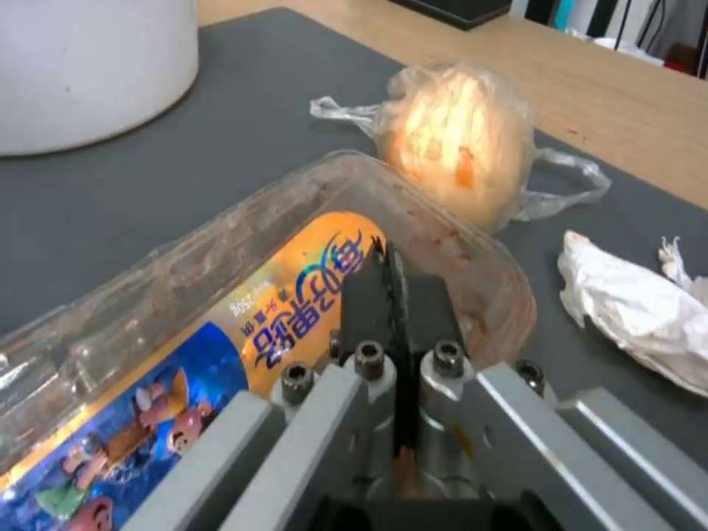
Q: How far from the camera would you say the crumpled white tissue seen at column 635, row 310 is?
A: 15.2 centimetres
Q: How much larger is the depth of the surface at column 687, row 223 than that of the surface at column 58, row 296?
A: 6.7 centimetres
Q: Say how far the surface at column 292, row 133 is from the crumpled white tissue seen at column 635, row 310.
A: 21.4 centimetres
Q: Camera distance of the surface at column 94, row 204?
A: 20.1 centimetres
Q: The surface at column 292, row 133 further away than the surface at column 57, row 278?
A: Yes
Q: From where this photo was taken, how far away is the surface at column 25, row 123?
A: 20.4 centimetres
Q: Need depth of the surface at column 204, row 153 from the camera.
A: 23.7 centimetres
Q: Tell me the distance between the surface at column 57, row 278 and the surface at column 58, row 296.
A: 1.1 centimetres
